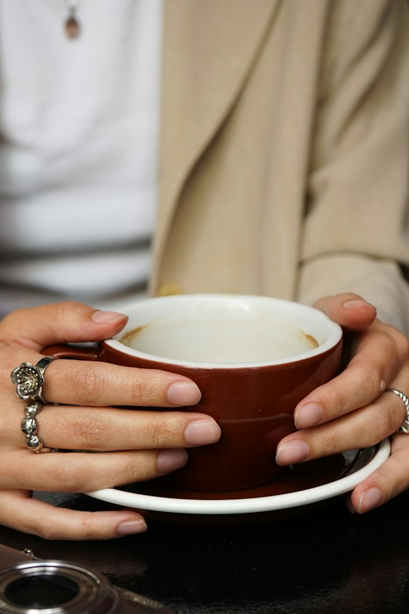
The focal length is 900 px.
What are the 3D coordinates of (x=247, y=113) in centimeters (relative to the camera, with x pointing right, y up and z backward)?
(5, 23, -107)

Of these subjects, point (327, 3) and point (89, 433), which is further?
point (327, 3)

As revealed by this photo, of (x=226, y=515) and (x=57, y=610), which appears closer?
(x=57, y=610)

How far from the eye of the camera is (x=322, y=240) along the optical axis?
1.05m

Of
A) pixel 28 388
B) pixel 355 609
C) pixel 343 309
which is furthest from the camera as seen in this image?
pixel 343 309

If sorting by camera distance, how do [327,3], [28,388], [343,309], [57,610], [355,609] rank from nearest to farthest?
[57,610] → [355,609] → [28,388] → [343,309] → [327,3]

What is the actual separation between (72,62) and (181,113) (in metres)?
0.16

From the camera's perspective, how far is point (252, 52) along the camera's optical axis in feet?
3.43

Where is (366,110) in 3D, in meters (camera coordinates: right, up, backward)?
(0.19, 0.24, -1.10)

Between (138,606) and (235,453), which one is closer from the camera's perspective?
(138,606)

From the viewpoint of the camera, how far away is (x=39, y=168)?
1.08 meters

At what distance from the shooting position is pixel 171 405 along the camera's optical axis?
0.52m

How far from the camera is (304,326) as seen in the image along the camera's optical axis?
0.62 m

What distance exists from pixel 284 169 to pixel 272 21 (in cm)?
17

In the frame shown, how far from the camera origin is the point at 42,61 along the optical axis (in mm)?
1065

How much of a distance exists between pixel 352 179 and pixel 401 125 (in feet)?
0.34

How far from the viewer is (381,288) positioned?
93cm

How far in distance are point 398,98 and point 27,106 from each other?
1.46ft

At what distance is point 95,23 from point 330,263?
40cm

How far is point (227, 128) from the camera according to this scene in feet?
3.53

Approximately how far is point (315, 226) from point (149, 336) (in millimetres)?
466

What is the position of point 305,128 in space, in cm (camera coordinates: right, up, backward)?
(12, 20, -104)

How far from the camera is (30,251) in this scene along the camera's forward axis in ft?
3.61
